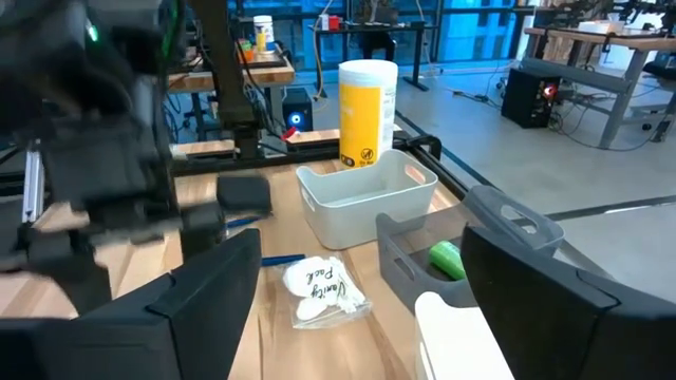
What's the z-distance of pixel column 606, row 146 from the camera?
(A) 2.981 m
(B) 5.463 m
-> A
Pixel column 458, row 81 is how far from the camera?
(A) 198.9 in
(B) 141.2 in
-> A
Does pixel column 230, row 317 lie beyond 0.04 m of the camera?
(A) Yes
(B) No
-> A
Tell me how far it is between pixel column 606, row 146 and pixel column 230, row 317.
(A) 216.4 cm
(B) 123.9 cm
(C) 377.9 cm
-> C
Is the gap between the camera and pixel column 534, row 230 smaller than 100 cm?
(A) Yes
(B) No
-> A
